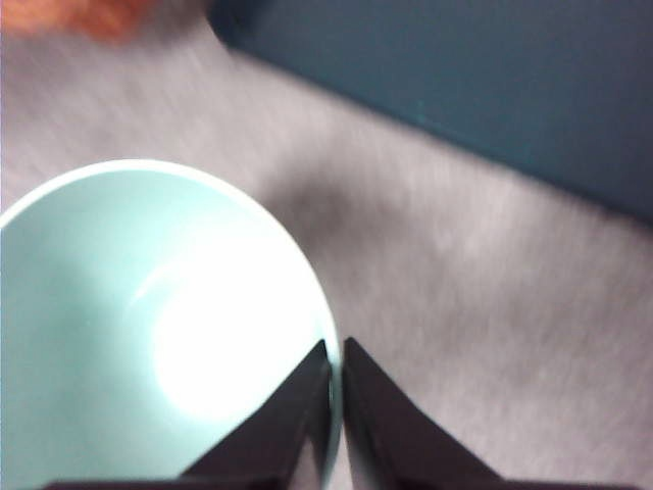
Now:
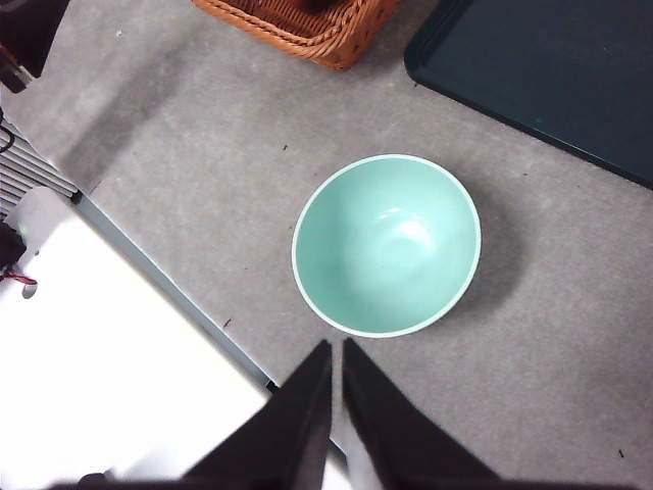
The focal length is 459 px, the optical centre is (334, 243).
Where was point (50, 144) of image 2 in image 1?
out of view
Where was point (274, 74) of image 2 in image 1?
[14, 50]
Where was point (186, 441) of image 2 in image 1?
out of view
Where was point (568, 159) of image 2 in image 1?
[471, 163]
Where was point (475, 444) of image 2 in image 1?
out of view
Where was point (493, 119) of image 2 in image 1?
[352, 104]
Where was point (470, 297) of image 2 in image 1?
hidden
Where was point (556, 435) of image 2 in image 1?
out of view
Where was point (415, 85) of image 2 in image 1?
[230, 53]
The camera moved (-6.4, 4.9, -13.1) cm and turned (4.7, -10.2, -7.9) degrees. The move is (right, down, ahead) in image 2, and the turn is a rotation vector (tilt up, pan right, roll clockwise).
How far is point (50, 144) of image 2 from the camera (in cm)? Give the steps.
In image 1: out of view, so can't triangulate
Depth ~ 51.5 cm
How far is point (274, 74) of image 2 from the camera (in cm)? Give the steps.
In image 1: (14, 50)
Lens distortion: small
With the camera's turn undone = (14, 50) rotated by (-4.7, 10.2, 7.9) degrees = (153, 77)
Shift in x = 153 - 274 = -121 px
Pixels from centre = 153 - 334 = -181 px
Depth = (focal length * move right - pixels from centre * move ahead) / shift = (459 * (-6.4) - (-181) * (-13.1)) / (-121) = (-2937.6 - 2371.1) / (-121) = -5308.7 / (-121) = 43.9 cm
